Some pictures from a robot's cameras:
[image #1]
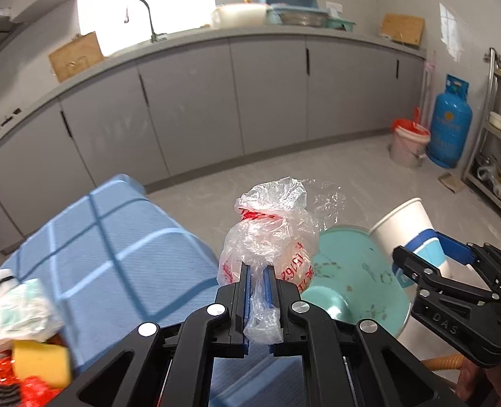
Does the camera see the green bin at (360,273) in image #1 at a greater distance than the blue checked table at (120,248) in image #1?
yes

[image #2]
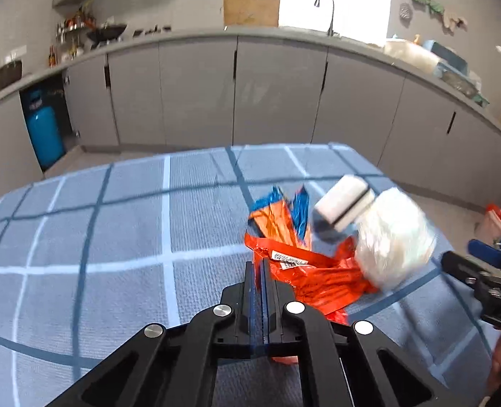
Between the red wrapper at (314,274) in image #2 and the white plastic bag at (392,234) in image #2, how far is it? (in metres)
roughly 0.071 meters

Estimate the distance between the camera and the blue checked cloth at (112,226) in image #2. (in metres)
Close to 0.227 meters.

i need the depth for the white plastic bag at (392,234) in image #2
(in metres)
About 0.147 meters.

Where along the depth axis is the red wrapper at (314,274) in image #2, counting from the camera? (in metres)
0.162 meters, roughly.

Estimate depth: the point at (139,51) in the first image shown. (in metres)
It's roughly 0.693 meters from the lens.

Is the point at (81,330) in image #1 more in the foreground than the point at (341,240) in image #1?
yes

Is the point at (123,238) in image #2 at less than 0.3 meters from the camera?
yes

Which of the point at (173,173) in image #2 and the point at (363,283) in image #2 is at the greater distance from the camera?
That would be the point at (173,173) in image #2.

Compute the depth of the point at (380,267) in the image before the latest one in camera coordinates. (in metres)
Maybe 0.338 meters.

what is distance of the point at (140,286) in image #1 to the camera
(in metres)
The camera is 0.203 meters from the point at (140,286) in image #1.

